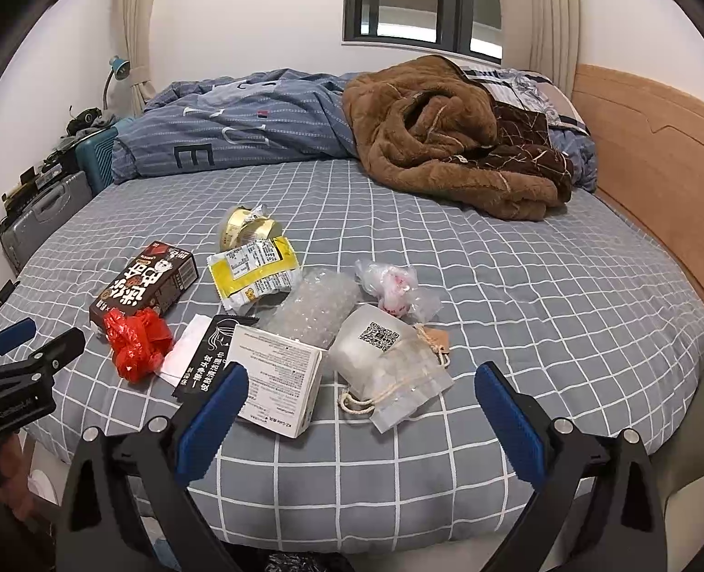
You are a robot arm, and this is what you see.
- measured distance point (258, 341) to point (477, 409) (inches): 7.9
- nearest pick (point (477, 409), point (201, 485)): point (201, 485)
- point (344, 357) range from camera (inches): 9.0
- point (534, 79) distance to camera (inches): 29.4
- point (258, 341) depth (inches): 7.9
- depth of point (394, 504) (inches): 6.7
- viewer distance to point (559, 205) (inches): 25.7
